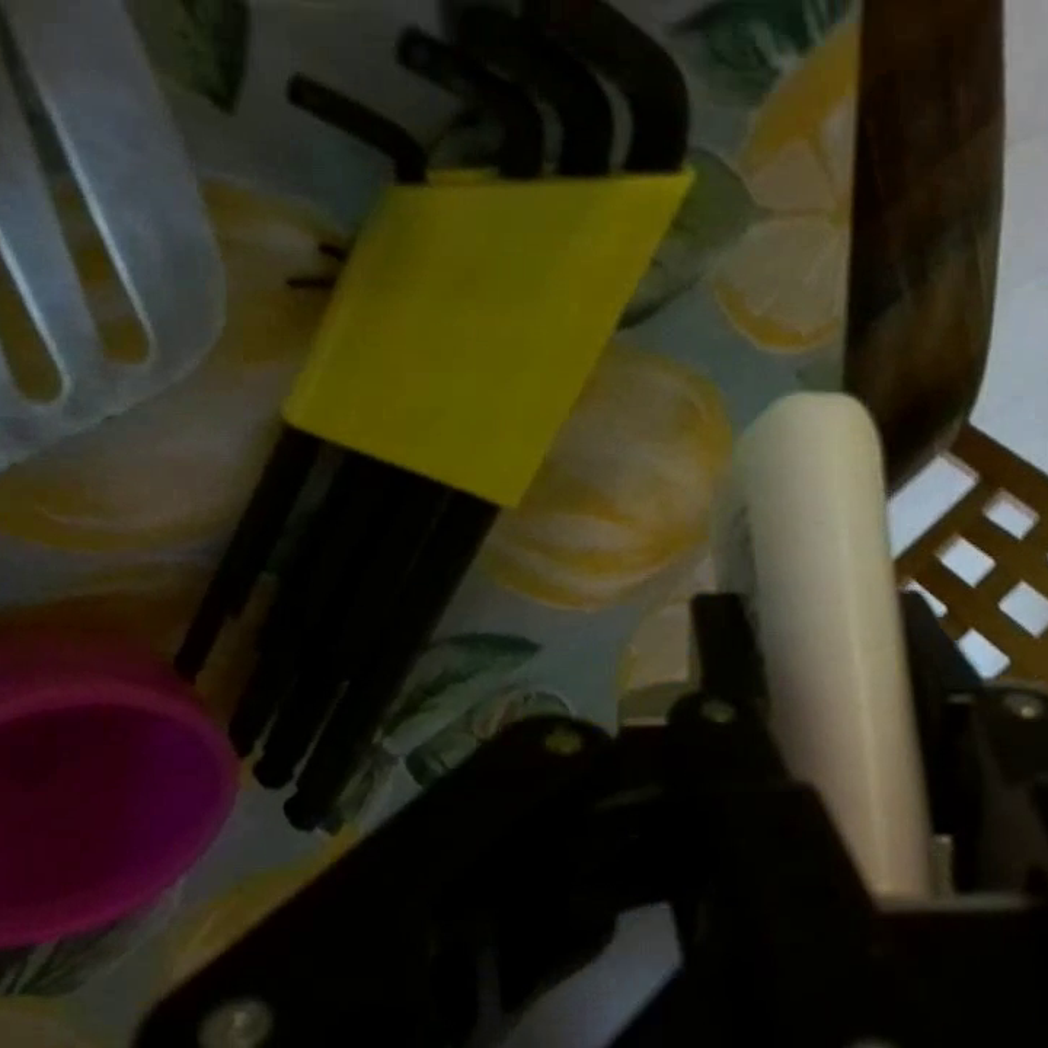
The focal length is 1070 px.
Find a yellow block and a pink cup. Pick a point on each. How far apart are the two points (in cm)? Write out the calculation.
Yellow block: at (495, 267), depth ≈ 19.2 cm
Pink cup: at (56, 769), depth ≈ 19.9 cm
Difference in the image plane ≈ 12.4 cm
Depth difference = 19.9 − 19.2 = 0.7 cm
Distance = √(difference in the image plane² + depth difference²) = √(12.4² + 0.7²) = 12.4 cm
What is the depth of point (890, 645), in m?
0.147
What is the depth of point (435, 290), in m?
0.192
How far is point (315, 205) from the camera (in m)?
0.184
